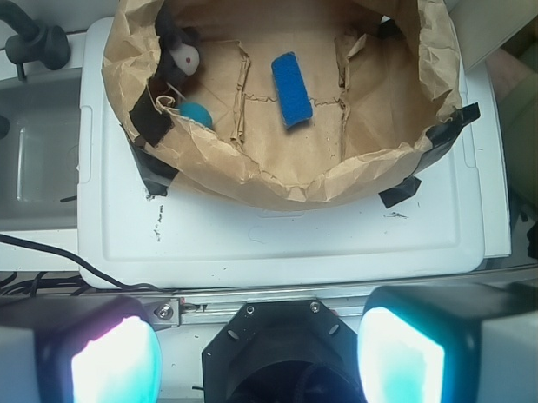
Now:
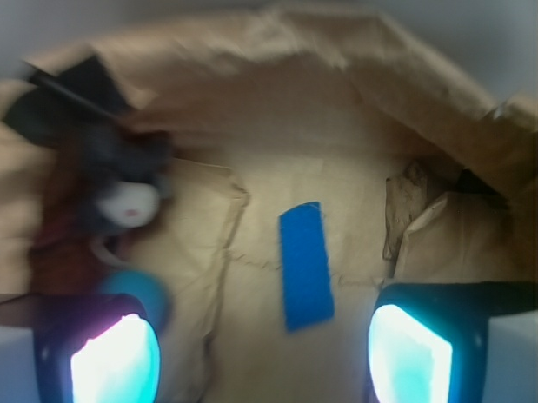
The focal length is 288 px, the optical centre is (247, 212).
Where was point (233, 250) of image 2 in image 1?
[246, 93]
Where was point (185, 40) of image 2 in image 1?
out of view
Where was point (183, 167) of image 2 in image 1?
[207, 48]
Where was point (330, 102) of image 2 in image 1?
out of view
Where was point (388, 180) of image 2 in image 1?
[335, 39]
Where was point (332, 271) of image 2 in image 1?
[309, 97]
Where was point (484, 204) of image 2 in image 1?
[394, 41]
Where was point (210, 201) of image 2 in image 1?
[227, 66]
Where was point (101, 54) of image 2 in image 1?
out of view
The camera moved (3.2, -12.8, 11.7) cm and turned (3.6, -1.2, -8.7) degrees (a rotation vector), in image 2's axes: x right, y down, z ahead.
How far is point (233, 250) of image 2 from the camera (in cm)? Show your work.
In image 1: (246, 93)
Lens distortion: small
Without the rotation = (246, 93) rotated by (-3.6, 1.2, 8.7) degrees = (268, 115)
Disparity in y = 115 − 250 = -135 px
Pixels from centre = 115 − 212 = -97 px
Depth = (focal length × move down − pixels from centre × move ahead) / disparity = (288 × (-12.8) − (-97) × 11.7) / (-135) = (-3686.4 − (-1134.9)) / (-135) = -2551.5 / (-135) = 18.9 cm
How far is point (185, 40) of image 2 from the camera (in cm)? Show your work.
In image 1: out of view, so can't triangulate
Depth ≈ 9.4 cm
